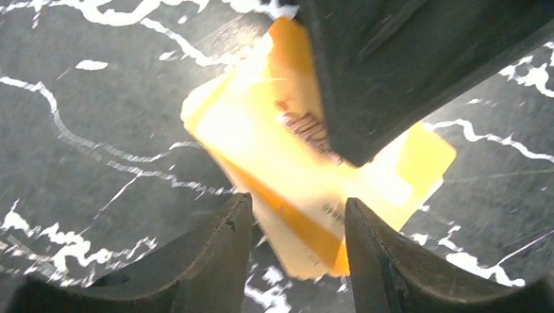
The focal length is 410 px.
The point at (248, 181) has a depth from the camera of 0.16 meters.
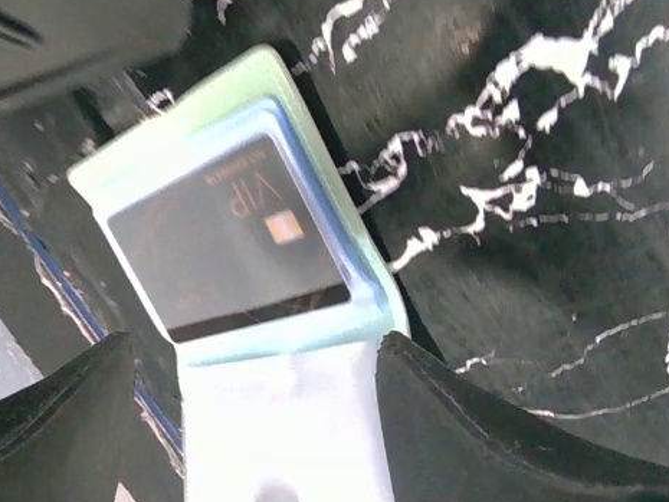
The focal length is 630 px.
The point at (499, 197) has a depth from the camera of 0.17 meters.
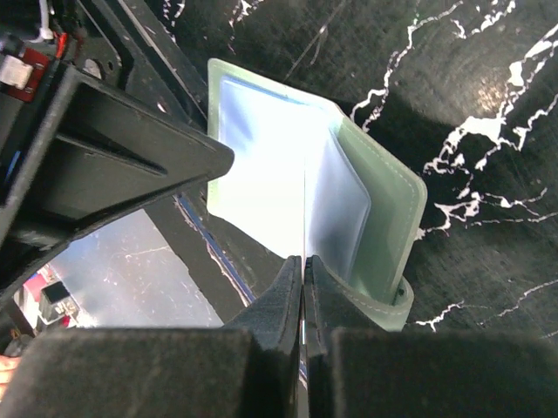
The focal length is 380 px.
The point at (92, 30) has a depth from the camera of 0.29 meters.
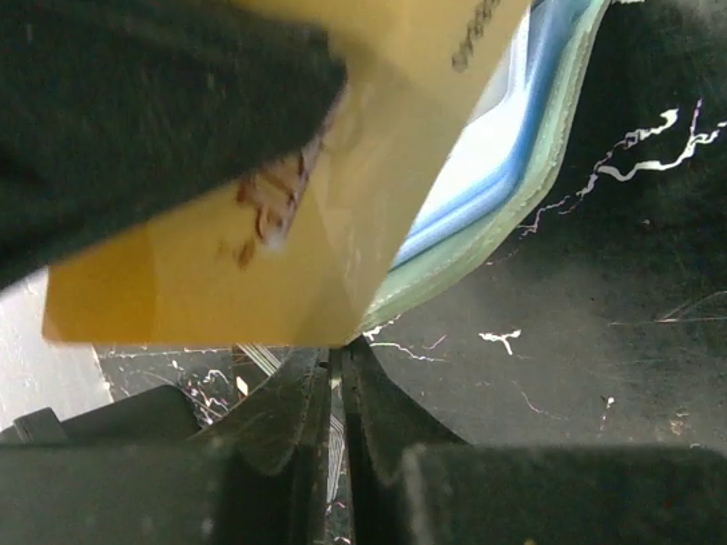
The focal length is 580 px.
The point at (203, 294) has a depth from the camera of 0.09 meters.
